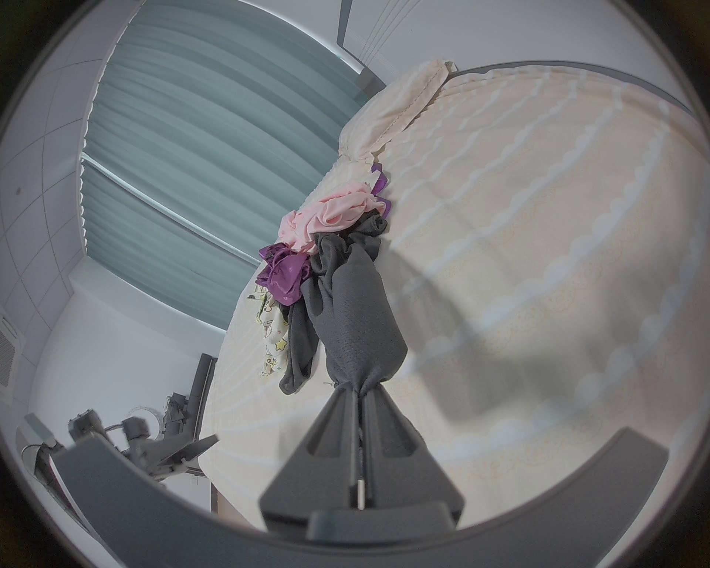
- Is it the surface at (416, 138) or the surface at (241, 202) that's farther from the camera? Answer in a sentence.
- Of the surface at (416, 138) and the surface at (241, 202), the camera is farther from the surface at (241, 202).
- How far do you reckon the surface at (237, 161) is from the surface at (490, 233)? Answer in a sentence.
- The distance separating the surface at (237, 161) and the surface at (490, 233) is roughly 66.4 inches.
- depth of the surface at (490, 233)
Answer in a sentence.
- Seen from the camera, the surface at (490, 233) lies at a depth of 6.1 inches.
- how much farther is the surface at (237, 161) compared to the surface at (236, 358)
Answer in a sentence.
- The depth gap between the surface at (236, 358) and the farther surface at (237, 161) is 17.0 inches.
- The surface at (493, 244) to the surface at (241, 202), how far? Answer in a sentence.
- The surface at (493, 244) and the surface at (241, 202) sit about 69.7 inches from each other.
- how far the surface at (272, 374) from the surface at (236, 358)
Answer in a sentence.
- As the crow flies, the surface at (272, 374) to the surface at (236, 358) is 20.1 inches.
- I need to know: is the surface at (272, 374) nearer the camera than the surface at (493, 244) is? Answer yes or no.
- No
